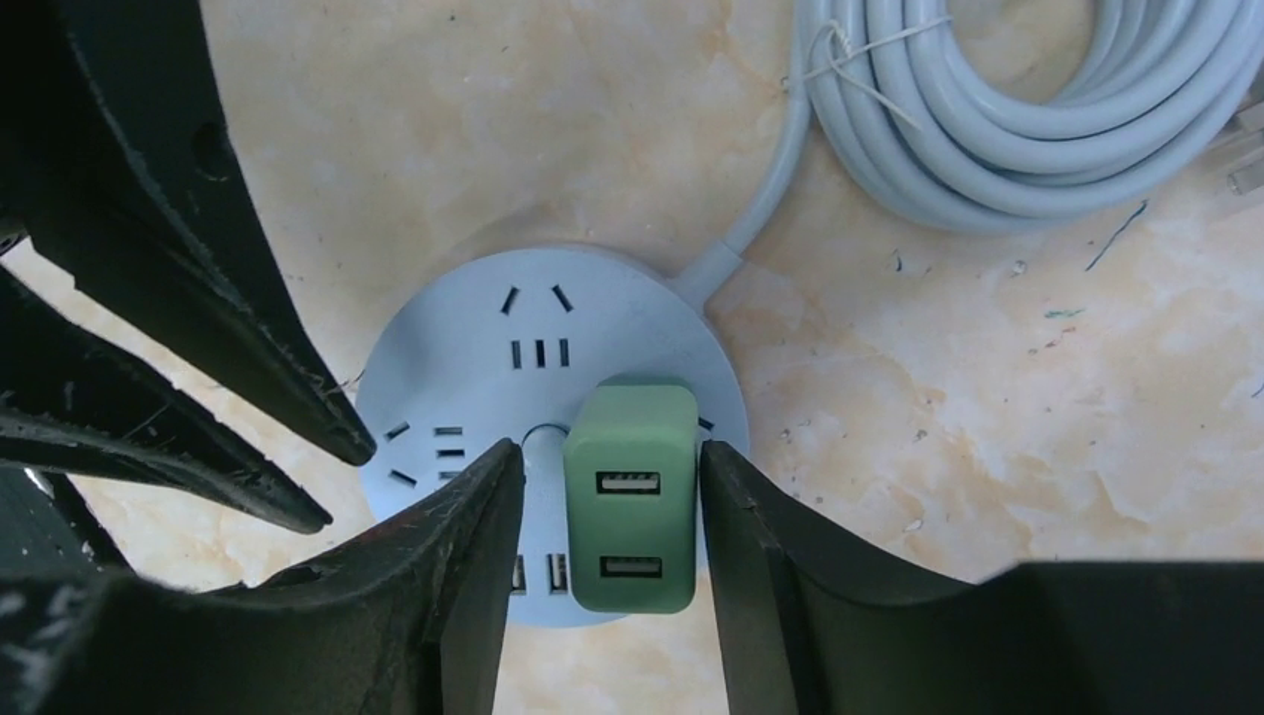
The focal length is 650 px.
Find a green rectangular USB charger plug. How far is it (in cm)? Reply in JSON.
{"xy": [634, 516], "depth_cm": 12.8}
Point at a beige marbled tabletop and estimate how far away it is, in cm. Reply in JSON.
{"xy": [969, 417], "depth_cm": 19.7}
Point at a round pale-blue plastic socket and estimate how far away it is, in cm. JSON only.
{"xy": [447, 343], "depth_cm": 16.8}
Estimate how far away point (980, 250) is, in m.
0.19
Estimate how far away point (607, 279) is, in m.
0.16
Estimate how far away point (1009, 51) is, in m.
0.17
